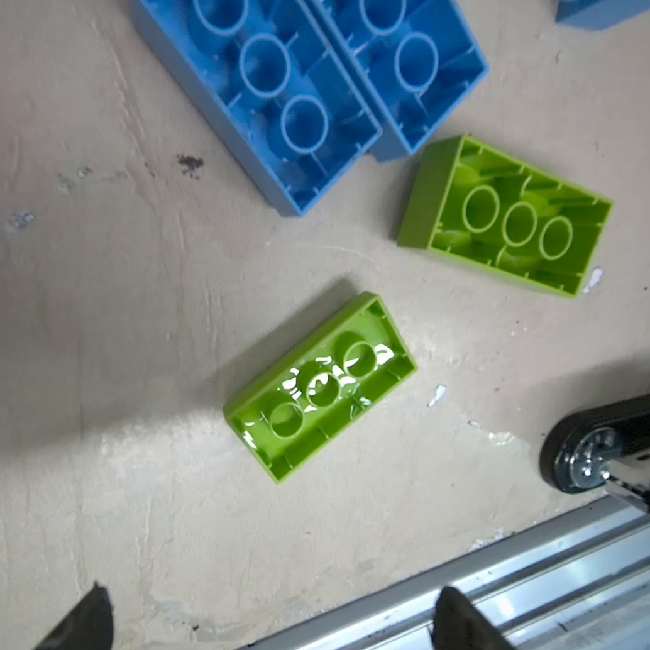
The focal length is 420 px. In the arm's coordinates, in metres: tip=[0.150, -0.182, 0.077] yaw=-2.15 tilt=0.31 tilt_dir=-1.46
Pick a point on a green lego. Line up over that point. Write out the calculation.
Green lego: pixel (320, 388)
Spot straight below the gripper: (223, 460)
Gap right in the image ≈ 0.034 m
Gap up in the image ≈ 0.026 m
Image right, in the arm's axes = (cos(yaw), sin(yaw)) = (cos(-2.15), sin(-2.15)) = (-0.547, -0.837)
Image up, in the arm's axes = (-sin(yaw), cos(yaw)) = (0.837, -0.547)
Move = gap right · image right + gap up · image up = 0.034 · (-0.547, -0.837) + 0.026 · (0.837, -0.547) = (0.003, -0.043) m
New position = tip + move = (0.150, -0.182) + (0.003, -0.043) = (0.153, -0.225) m
Distance to move = √(0.003² + (-0.043)²) = 0.043 m
Already lined up (within 0.02 m)? 0.043 ≥ 0.02, so no
